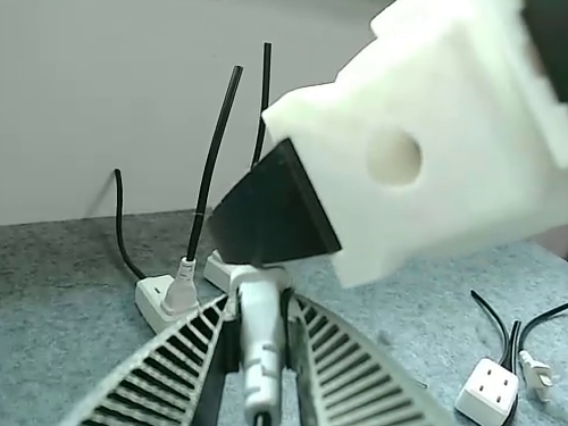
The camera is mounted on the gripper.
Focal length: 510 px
proximity winner the white two-prong plug @ (259, 352) vs pixel (150, 387) = Pixel (150, 387)
foreground pick, pixel (31, 78) vs pixel (342, 352) = Pixel (342, 352)
depth reading for pixel (139, 74) = 49 cm
nearest to cam (pixel (258, 422)|pixel (56, 257)) = Pixel (258, 422)
3D dist the white two-prong plug @ (259, 352) to pixel (56, 257) = 38 cm
pixel (99, 110) z distance from camera = 48 cm
